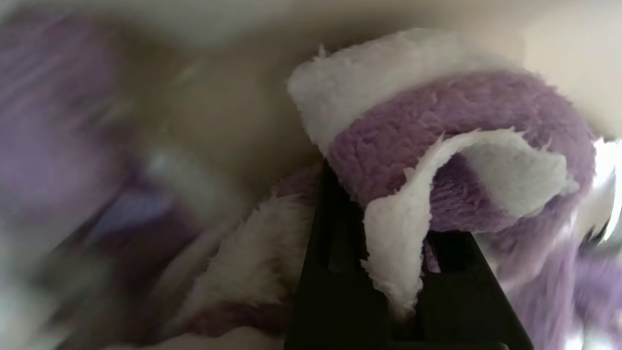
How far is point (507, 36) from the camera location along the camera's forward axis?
5.62 inches

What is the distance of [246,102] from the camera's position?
0.14 metres

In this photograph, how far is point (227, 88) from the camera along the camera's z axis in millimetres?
139

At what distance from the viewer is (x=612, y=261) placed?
16.8cm

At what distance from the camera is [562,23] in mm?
143

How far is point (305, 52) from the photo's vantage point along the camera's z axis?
138mm

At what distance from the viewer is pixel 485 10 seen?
138 mm

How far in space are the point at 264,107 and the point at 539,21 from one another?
0.330ft

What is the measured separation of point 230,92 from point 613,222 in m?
0.17

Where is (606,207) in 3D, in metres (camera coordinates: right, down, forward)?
(0.123, 0.014, 0.167)

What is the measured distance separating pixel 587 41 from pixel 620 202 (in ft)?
0.23

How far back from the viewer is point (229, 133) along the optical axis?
14.3cm

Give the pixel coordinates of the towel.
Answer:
(456, 118)

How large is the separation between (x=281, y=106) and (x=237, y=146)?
0.02 meters

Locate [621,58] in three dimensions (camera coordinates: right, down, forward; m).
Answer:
(0.120, -0.045, 0.153)
